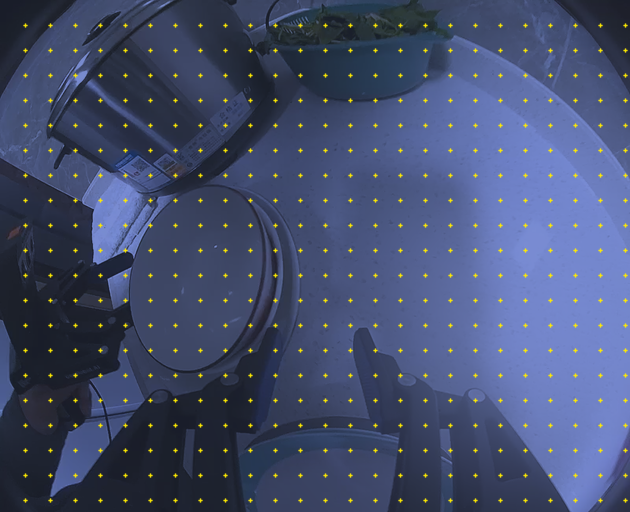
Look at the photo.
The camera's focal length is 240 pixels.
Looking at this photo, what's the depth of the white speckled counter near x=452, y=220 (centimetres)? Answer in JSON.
{"answer_cm": 16.3}
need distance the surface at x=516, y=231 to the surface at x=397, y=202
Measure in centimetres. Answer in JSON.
{"answer_cm": 10.7}
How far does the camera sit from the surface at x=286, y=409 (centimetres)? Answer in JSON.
{"answer_cm": 16.9}
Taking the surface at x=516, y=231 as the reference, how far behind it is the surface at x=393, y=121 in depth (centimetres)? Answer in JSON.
{"answer_cm": 4.8}
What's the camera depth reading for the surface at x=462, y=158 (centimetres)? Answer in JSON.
{"answer_cm": 16.8}
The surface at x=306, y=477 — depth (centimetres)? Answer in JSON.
{"answer_cm": 15.0}
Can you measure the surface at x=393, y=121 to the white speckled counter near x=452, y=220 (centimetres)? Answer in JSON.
{"answer_cm": 11.5}
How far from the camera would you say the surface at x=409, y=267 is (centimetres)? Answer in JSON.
{"answer_cm": 16.6}
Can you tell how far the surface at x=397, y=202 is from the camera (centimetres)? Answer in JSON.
{"answer_cm": 17.8}
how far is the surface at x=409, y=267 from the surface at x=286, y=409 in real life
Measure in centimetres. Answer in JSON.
{"answer_cm": 14.3}
